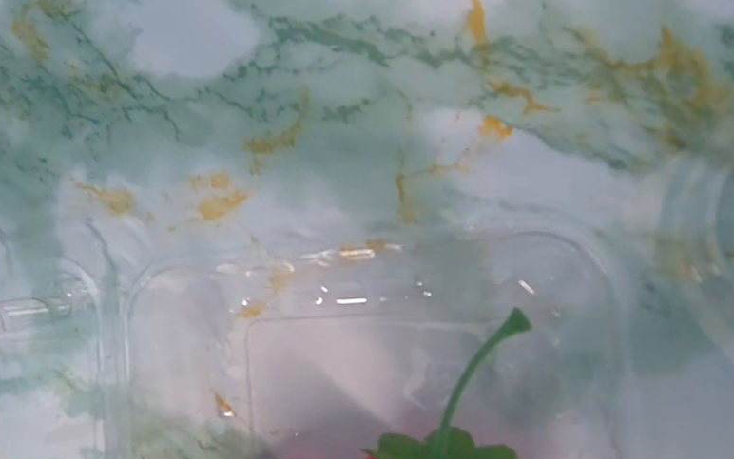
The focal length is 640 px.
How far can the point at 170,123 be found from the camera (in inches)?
6.54

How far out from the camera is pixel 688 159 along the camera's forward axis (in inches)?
5.60

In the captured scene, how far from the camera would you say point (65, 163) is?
0.172 metres

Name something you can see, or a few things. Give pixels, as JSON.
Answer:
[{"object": "open clear container", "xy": [378, 355]}]

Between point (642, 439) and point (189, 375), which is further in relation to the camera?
point (189, 375)

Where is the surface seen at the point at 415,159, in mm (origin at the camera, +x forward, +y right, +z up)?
(152, 10, 14)

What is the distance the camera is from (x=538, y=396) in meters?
0.142

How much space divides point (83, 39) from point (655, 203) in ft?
0.479

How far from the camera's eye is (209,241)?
0.528ft

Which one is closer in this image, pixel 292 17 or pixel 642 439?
pixel 642 439

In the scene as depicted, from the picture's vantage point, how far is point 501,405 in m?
0.143

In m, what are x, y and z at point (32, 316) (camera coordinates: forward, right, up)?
(0.170, -0.097, -0.023)

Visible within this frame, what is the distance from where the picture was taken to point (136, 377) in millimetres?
161

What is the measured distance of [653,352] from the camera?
13.9 centimetres

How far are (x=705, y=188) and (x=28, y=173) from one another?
0.165m

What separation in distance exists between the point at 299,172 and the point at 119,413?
0.256ft
